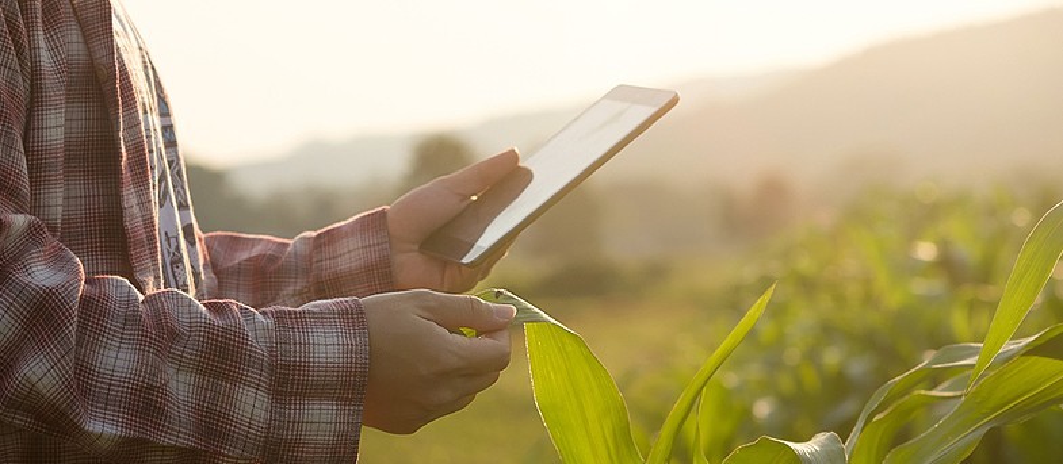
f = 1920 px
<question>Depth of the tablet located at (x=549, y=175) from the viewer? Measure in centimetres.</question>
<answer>Roughly 122.8 cm from the viewpoint.</answer>
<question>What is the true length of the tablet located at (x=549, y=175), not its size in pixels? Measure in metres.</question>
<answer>Maybe 0.185 m.</answer>
